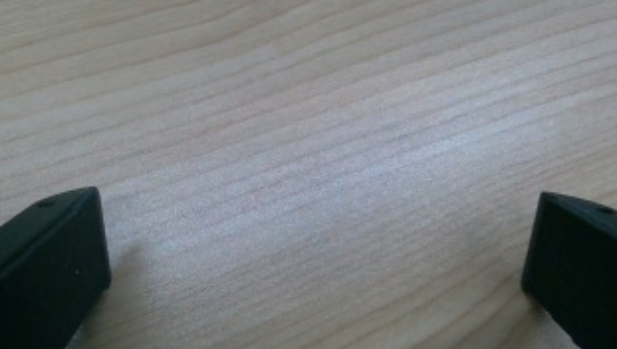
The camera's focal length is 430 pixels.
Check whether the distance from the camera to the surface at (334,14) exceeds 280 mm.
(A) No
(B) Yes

A

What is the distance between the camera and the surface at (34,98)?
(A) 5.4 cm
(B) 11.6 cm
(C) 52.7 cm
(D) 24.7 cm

B

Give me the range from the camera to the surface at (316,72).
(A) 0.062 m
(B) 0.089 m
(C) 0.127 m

C

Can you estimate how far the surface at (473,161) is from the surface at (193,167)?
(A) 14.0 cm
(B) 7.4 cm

B

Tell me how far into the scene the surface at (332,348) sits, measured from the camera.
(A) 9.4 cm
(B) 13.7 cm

A

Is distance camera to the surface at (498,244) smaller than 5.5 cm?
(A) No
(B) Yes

A

